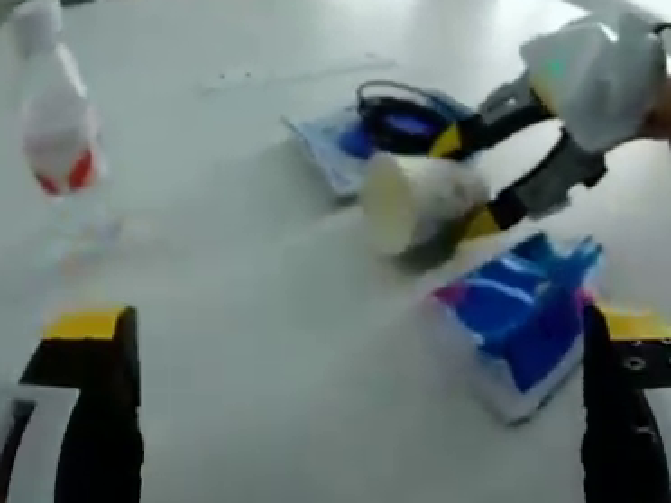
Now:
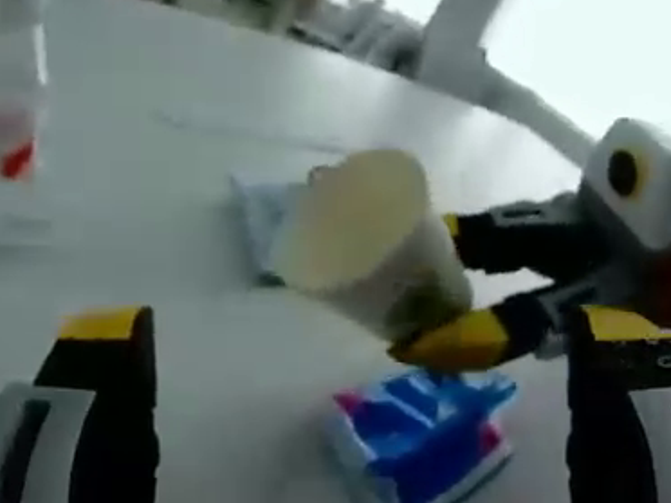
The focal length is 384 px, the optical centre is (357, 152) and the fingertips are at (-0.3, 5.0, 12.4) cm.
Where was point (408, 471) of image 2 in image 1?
[518, 349]
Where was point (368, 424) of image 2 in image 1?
[472, 312]
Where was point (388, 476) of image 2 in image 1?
[500, 358]
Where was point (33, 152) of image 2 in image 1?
[93, 158]
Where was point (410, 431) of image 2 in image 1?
[512, 310]
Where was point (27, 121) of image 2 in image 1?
[80, 133]
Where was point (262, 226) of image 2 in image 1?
[326, 153]
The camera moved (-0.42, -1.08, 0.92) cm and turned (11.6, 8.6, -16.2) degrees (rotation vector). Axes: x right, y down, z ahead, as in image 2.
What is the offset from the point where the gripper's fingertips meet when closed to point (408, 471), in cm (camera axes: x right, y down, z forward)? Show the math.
Same point in image 1: (518, 349)
Lens distortion: too large to triangulate
Depth ≈ 15.9 cm
Right of the camera ≈ 2.9 cm
Down from the camera ≈ 18.1 cm
From the fingertips = (right, down, depth) − fingertips = (2.9, 18.1, 15.9) − (-0.3, 5.0, 12.4) = (3.2, 13.1, 3.5) cm
Is that point where the fingertips would close? no
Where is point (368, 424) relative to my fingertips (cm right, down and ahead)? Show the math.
Same point in image 1: (472, 312)
Lens distortion: too large to triangulate
Depth ≈ 18.9 cm
Right of the camera ≈ 0.7 cm
Down from the camera ≈ 16.5 cm
From the fingertips = (right, down, depth) − fingertips = (0.7, 16.5, 18.9) − (-0.3, 5.0, 12.4) = (1.0, 11.5, 6.5) cm
Is that point where the fingertips would close? no
